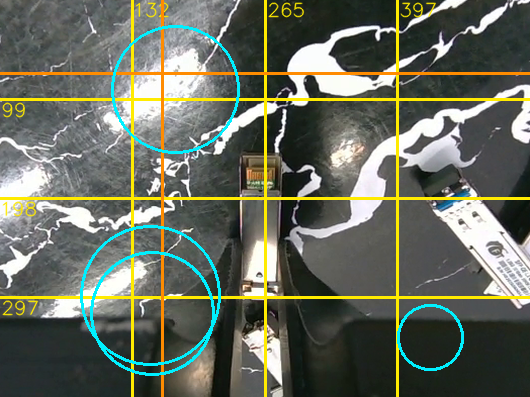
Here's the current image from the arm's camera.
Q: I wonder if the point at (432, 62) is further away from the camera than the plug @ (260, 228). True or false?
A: False
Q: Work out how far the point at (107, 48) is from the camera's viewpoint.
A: Roughly 0.116 meters
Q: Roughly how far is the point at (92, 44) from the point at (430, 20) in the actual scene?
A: Roughly 0.097 meters
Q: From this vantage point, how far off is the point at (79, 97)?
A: Roughly 0.123 meters
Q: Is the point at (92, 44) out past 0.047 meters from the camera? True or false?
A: True
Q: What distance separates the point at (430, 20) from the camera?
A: Roughly 0.110 meters
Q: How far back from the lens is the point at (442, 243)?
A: Roughly 0.149 meters
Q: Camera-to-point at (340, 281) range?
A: Roughly 0.160 meters
